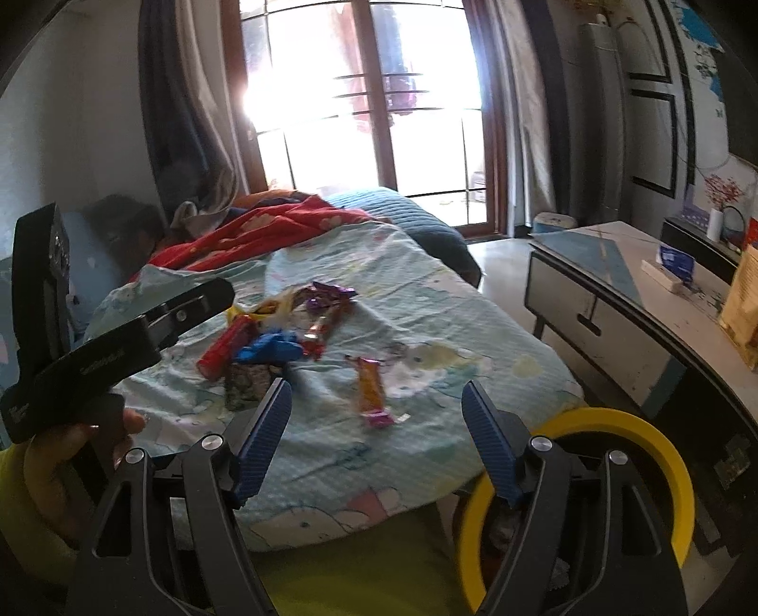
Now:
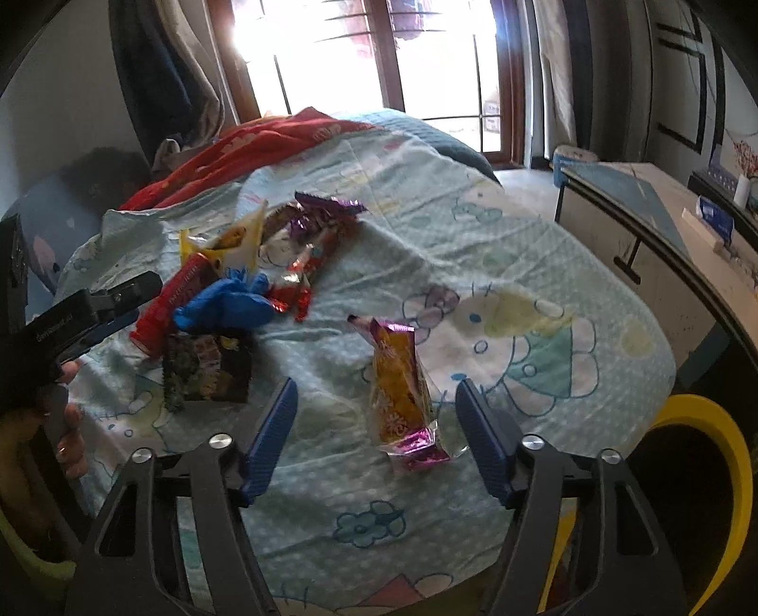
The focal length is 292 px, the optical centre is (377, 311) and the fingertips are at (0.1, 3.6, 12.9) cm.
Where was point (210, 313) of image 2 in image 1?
[266, 351]
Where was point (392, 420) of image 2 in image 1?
[365, 403]
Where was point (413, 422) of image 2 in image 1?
[376, 404]
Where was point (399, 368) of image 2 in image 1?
[370, 378]
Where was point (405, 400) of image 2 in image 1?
[372, 393]
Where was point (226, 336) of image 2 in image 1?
[273, 365]
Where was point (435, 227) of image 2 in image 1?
[401, 305]
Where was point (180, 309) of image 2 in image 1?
[247, 347]
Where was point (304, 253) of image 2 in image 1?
[319, 321]
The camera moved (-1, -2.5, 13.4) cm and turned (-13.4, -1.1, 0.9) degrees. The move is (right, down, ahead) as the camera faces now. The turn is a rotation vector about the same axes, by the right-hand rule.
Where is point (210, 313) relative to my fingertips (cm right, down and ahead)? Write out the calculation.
Match in image 1: (266, 351)
Lens distortion: too large to triangulate
Depth by eye ≈ 14.8 cm
Right of the camera ≈ -9.6 cm
Down from the camera ≈ 0.1 cm
From the fingertips = (right, down, depth) - fingertips = (-9.6, 0.1, 14.8) - (0.1, 3.6, 12.9) = (-9.7, -3.5, 1.9) cm
Between the fingers? no
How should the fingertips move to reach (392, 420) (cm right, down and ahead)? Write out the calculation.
Match in image 1: (365, 403)
Lens distortion: small
With the camera's turn undone = (365, 403) rotated by (13.4, 1.1, -0.9) degrees = (372, 332)
Disparity in y = 332 - 420 = -88 px
Pixels from centre = 332 - 311 = 21 px
Depth = (focal length * move down - pixels from centre * move ahead) / disparity = (292 * (-2.5) - 21 * 13.4) / (-88) = (-730 - 281.4) / (-88) = -1011.4 / (-88) = 11.5 cm
Right of the camera ≈ 0.7 cm
Down from the camera ≈ 4.5 cm
From the fingertips = (right, down, depth) - fingertips = (0.7, 4.5, 11.5) - (0.1, 3.6, 12.9) = (0.6, 0.9, -1.4) cm
Between the fingers? yes
